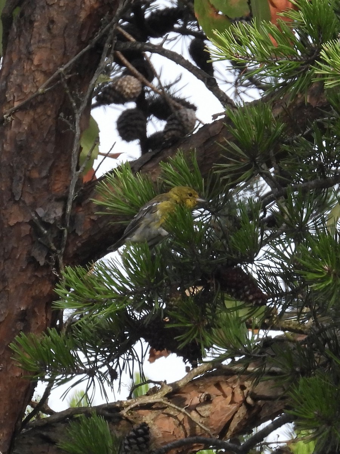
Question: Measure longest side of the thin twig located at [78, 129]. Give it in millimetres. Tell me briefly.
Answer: Around 333mm long.

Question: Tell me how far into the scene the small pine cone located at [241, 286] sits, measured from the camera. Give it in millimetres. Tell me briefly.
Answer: Depth: 750mm.

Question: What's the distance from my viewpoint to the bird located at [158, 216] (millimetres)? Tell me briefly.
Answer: I'd estimate 827mm.

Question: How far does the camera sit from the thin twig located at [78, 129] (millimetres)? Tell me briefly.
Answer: I'd estimate 988mm.

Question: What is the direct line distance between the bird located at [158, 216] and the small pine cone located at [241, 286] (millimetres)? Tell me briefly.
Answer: The distance is about 129mm.

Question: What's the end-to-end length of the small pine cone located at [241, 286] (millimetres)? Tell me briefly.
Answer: It's about 52mm long.

